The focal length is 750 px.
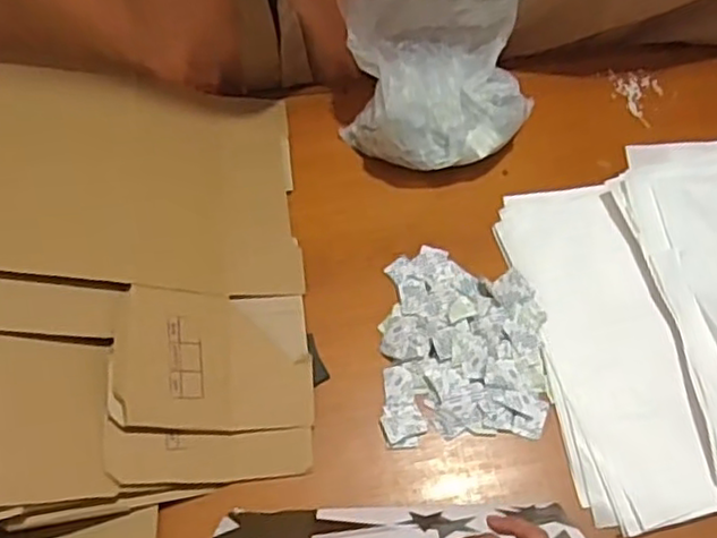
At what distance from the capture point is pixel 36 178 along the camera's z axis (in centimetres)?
73.7

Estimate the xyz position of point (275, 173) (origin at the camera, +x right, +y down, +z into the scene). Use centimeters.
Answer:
(-9.3, -10.8, 85.8)

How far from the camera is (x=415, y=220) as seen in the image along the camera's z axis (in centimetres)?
83.8

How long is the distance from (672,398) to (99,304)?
0.556 m

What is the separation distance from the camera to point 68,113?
790 millimetres

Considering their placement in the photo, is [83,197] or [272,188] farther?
[272,188]

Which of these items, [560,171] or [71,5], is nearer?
[71,5]

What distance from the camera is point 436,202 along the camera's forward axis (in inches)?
33.30

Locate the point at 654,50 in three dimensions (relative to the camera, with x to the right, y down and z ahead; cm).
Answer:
(39.0, -28.8, 98.0)

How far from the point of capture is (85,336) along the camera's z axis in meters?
0.687

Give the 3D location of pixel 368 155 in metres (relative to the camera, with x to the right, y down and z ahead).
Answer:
(0.012, -0.131, 0.869)

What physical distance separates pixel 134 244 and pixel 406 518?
37.4cm

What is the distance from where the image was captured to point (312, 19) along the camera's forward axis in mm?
838

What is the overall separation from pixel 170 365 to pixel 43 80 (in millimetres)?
339

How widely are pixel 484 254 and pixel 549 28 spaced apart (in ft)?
0.883

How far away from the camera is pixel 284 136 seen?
0.883 m

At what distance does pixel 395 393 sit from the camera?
2.409ft

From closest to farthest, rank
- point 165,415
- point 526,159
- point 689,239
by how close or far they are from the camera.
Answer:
point 165,415 < point 689,239 < point 526,159

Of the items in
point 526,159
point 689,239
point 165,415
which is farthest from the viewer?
point 526,159

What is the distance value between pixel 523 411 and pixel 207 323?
320 millimetres

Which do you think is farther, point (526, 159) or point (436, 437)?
point (526, 159)

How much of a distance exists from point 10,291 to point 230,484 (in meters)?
0.263

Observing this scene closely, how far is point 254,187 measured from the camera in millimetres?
843
